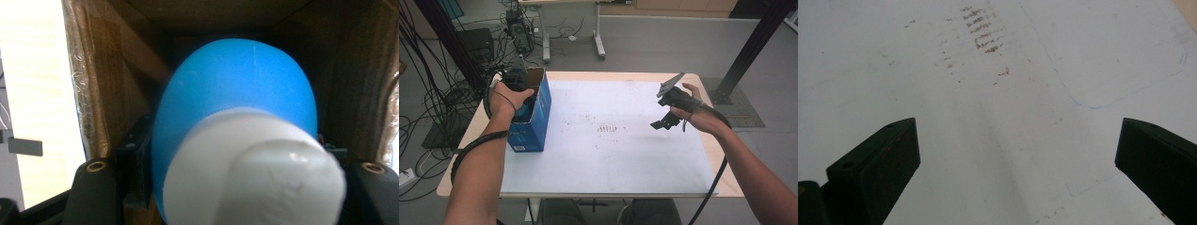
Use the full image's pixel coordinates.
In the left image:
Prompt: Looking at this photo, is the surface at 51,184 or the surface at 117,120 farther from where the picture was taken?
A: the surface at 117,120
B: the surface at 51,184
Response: B

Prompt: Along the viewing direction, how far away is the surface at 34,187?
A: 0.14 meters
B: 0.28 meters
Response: B

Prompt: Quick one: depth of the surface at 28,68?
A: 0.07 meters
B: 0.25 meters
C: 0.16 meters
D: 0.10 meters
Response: B

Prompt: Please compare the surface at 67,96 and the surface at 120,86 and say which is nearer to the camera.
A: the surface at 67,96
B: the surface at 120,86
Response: B

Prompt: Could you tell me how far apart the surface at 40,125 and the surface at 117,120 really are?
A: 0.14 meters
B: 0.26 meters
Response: B

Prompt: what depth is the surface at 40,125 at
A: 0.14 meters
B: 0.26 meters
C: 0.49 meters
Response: B

